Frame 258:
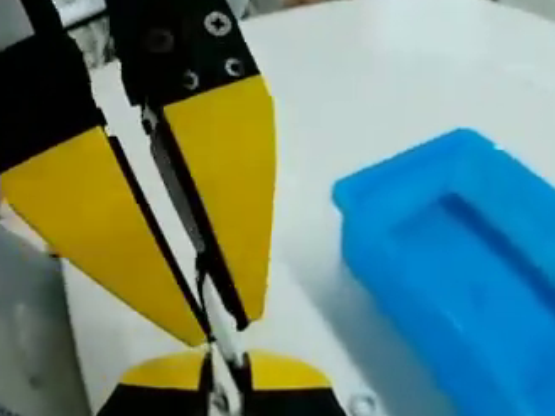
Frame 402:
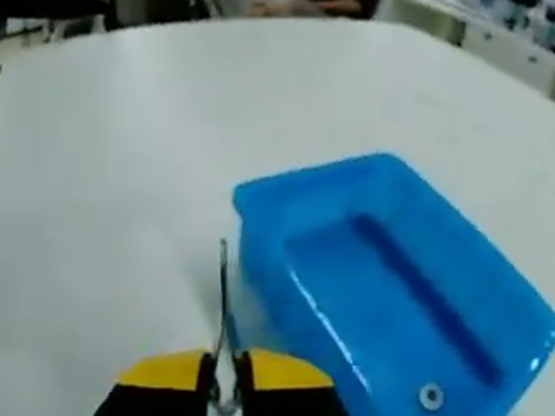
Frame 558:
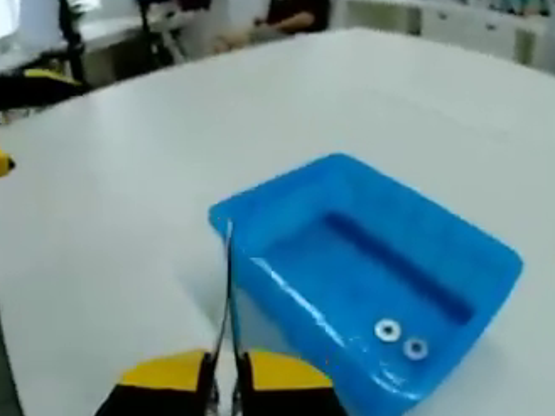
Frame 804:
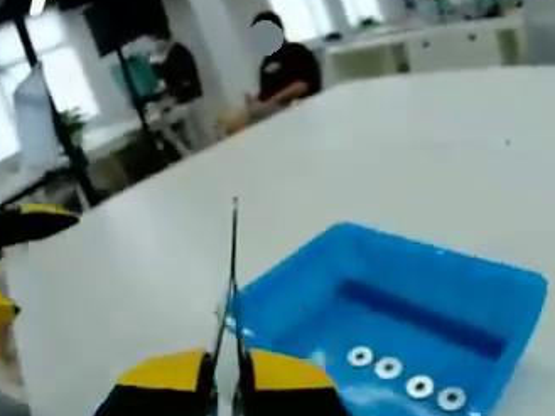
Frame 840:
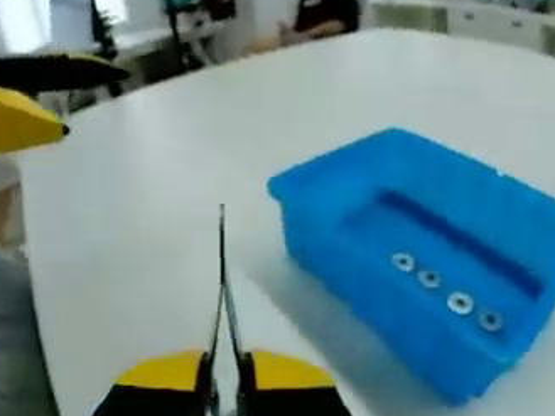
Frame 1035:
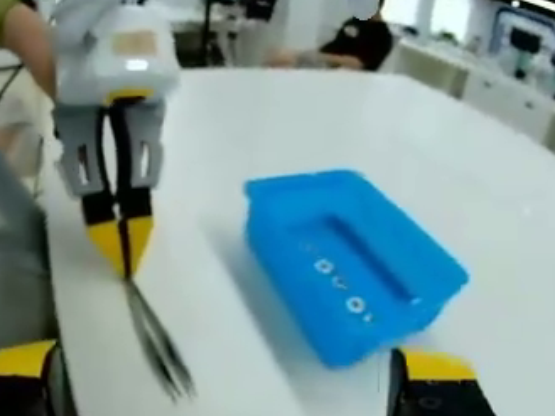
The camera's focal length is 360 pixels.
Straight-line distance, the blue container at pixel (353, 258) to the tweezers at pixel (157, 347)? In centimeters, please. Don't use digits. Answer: nineteen centimetres
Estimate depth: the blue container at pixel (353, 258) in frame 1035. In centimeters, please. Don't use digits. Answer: thirty-two centimetres
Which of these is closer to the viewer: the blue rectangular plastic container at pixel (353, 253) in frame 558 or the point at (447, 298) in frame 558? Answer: the point at (447, 298) in frame 558
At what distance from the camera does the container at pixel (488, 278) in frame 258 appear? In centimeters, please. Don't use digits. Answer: nineteen centimetres
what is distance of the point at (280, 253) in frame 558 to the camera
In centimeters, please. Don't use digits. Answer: twenty-seven centimetres
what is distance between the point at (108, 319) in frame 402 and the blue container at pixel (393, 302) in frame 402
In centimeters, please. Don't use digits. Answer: seventeen centimetres
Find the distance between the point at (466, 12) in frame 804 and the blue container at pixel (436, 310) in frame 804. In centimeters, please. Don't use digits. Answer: five hundred fifty-two centimetres
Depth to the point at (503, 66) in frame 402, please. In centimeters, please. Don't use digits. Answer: one hundred ninety-eight centimetres
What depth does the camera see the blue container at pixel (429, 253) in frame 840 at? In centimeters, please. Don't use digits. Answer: twenty-two centimetres
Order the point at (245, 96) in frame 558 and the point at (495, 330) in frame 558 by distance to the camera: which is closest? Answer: the point at (495, 330) in frame 558
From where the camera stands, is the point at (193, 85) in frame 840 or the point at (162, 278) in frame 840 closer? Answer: the point at (162, 278) in frame 840
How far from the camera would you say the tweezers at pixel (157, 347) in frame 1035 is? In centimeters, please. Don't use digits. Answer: twenty-one centimetres
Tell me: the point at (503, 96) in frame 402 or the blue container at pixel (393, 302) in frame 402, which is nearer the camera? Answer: the blue container at pixel (393, 302) in frame 402
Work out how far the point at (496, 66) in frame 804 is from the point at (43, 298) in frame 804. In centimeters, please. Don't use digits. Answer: two hundred sixty-one centimetres
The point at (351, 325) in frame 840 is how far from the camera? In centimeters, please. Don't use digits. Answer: nineteen centimetres
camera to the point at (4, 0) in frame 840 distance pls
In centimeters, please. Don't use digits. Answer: two hundred thirty-three centimetres
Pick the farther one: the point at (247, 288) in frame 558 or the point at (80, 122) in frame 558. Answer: the point at (80, 122) in frame 558
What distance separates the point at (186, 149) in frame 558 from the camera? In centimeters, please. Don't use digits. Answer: forty-two centimetres
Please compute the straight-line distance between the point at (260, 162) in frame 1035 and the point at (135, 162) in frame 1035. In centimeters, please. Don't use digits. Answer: twenty-three centimetres
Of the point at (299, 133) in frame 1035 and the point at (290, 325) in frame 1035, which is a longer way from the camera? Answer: the point at (299, 133) in frame 1035
